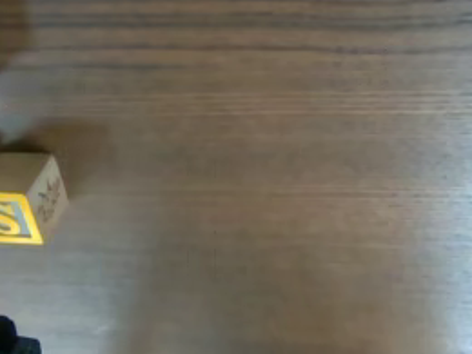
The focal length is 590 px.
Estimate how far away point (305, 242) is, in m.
0.293
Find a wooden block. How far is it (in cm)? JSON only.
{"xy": [15, 196], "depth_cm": 26.0}
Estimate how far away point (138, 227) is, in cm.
30.2
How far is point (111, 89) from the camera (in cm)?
25.7
